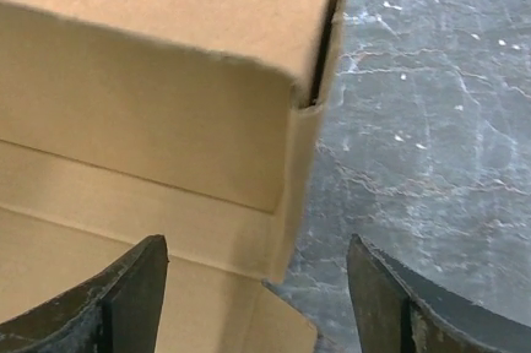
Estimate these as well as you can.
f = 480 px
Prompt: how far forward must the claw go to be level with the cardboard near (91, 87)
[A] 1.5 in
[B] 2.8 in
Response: A

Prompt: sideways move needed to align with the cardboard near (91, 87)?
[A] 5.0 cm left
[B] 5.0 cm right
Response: A

